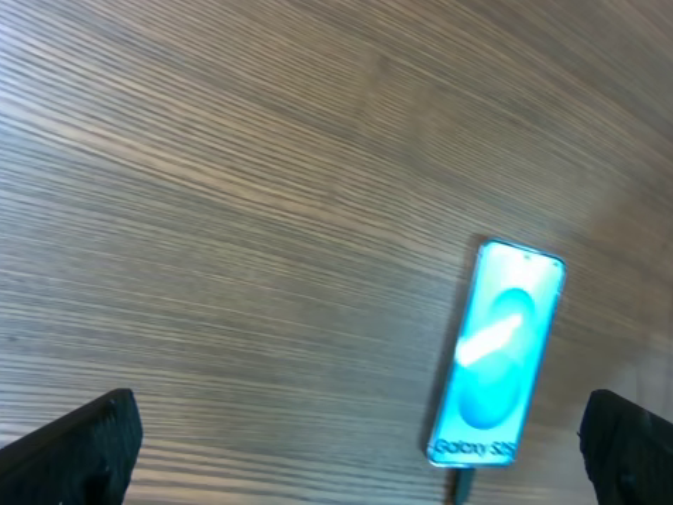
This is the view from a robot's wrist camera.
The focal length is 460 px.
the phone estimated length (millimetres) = 145
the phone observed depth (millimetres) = 289
